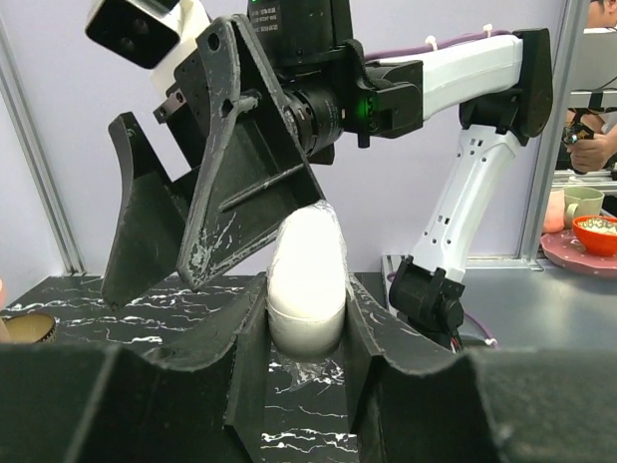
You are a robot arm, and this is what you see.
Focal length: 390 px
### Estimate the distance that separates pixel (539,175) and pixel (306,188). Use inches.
approximately 27.7 inches

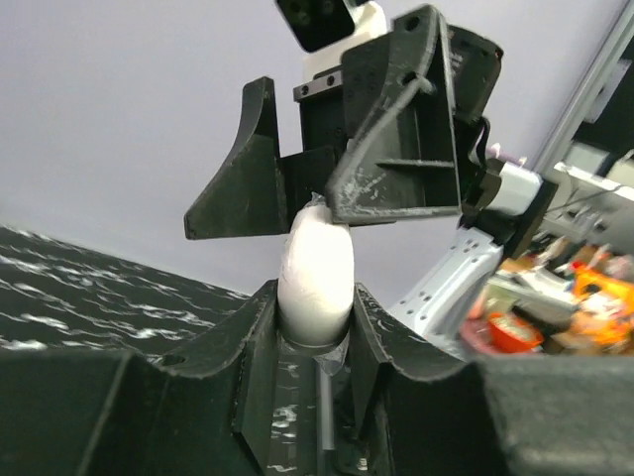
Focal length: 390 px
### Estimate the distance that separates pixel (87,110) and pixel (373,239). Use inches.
approximately 23.2 inches

